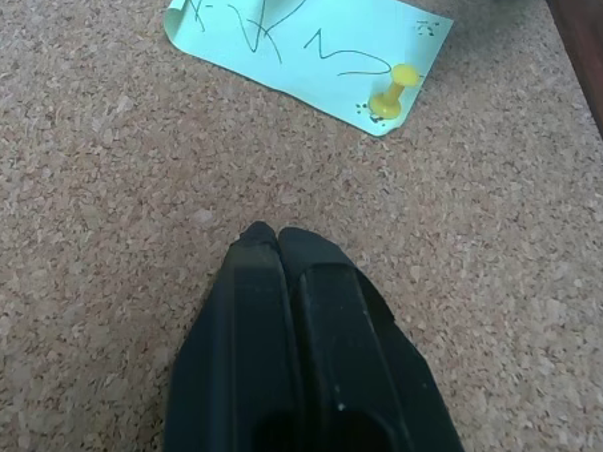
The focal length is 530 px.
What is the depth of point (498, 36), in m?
0.15
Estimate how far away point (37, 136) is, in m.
0.12
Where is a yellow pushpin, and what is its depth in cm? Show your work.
Position in the image: (384, 104)
Endpoints: (379, 116), (407, 64)
Size in the image = sqrt((407 - 379)^2 + (116 - 64)^2) = 59 px
Real size ≈ 1.4 cm
Depth = focal length * real size / size in the image = 530 * 1.4 / 59 = 12.6 cm
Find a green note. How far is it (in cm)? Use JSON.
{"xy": [256, 11], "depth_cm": 14.4}
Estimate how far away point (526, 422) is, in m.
0.09
